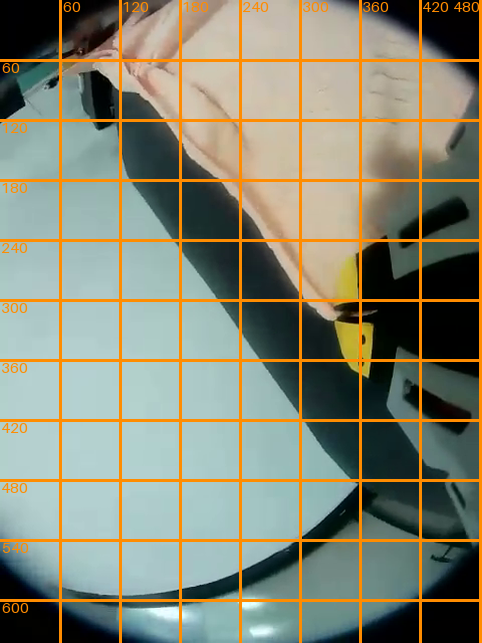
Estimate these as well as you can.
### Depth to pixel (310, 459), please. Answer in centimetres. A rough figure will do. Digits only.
37

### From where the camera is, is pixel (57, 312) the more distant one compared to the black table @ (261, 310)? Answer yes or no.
yes

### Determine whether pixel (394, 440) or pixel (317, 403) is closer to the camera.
pixel (394, 440)

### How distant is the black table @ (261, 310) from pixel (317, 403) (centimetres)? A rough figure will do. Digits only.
17

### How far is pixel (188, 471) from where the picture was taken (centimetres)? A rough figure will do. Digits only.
32

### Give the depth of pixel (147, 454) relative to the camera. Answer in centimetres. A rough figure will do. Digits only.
32

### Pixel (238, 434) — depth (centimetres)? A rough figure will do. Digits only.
37

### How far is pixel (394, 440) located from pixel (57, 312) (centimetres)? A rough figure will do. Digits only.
68

